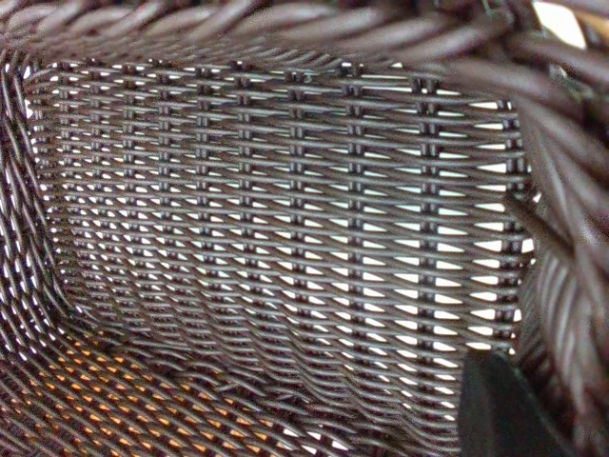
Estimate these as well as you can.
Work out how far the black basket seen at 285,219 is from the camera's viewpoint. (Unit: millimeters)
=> 229mm
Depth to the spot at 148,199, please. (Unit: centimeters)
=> 26.2cm
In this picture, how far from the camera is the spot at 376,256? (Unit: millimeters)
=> 212mm
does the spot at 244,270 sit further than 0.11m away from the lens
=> yes
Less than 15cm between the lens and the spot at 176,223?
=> no
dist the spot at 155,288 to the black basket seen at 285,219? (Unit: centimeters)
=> 7.9cm
